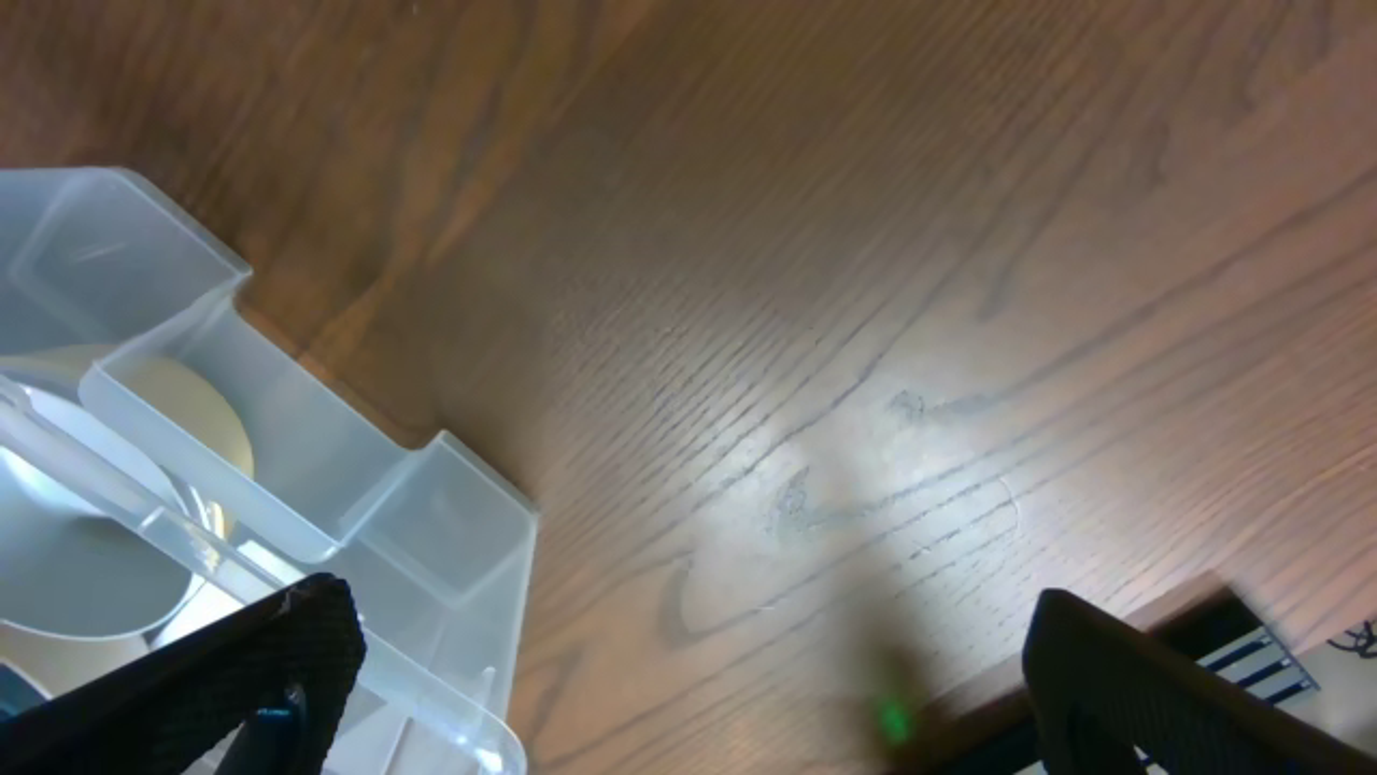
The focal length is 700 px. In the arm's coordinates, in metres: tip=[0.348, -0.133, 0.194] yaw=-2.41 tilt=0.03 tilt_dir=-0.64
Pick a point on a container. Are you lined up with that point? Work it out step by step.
Container: pixel (168, 375)
Where the gripper would land: (688, 273)
Offset right in the image ≈ -0.217 m
Offset up in the image ≈ -0.041 m
Image right, in the arm's axes = (cos(yaw), sin(yaw)) = (cos(-2.41), sin(-2.41)) = (-0.744, -0.668)
Image up, in the arm's axes = (-sin(yaw), cos(yaw)) = (0.668, -0.744)
Move = offset right × image right + offset up × image up = -0.217 × (-0.744, -0.668) + (-0.041) × (0.668, -0.744) = (0.134, 0.175) m
Target = tip + move = (0.348, -0.133) + (0.134, 0.175) = (0.482, 0.042) m
Distance to move = √(0.134² + 0.175²) = 0.220 m
Lined up (within 0.02 m)? 0.220 ≥ 0.02, so no
